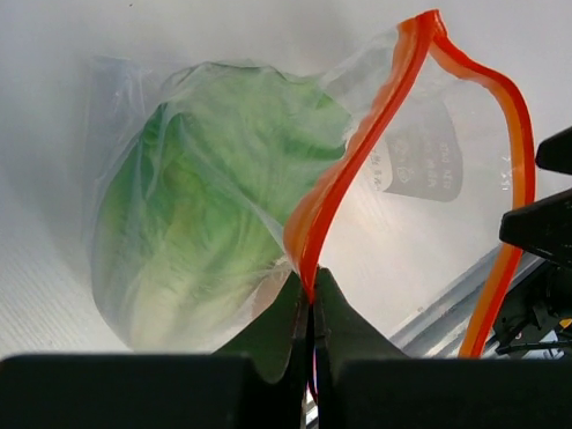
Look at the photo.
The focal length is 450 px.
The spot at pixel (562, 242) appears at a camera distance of 0.155 meters.
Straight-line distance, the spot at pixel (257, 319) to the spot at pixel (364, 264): 0.328 meters.
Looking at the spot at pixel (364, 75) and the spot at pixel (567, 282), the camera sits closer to the spot at pixel (364, 75).
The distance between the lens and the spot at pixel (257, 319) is 0.097 meters.
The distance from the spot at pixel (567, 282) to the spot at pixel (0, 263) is 0.512 meters.
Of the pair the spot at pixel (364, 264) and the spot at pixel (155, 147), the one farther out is the spot at pixel (364, 264).
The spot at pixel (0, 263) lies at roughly 0.320 meters from the camera.
